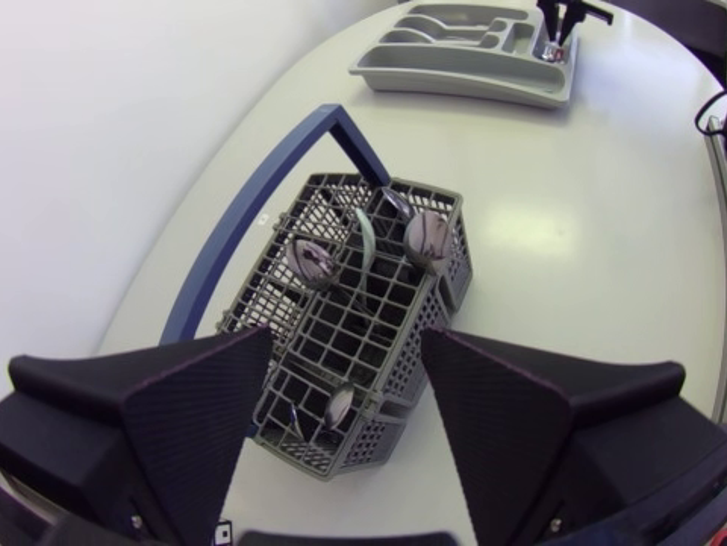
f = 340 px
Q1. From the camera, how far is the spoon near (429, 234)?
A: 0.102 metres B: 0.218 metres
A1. B

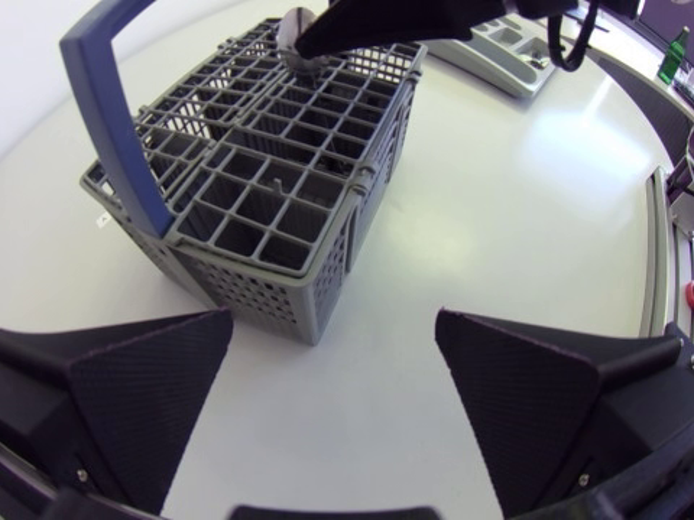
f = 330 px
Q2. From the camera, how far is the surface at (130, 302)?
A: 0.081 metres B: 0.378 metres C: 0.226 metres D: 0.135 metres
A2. C

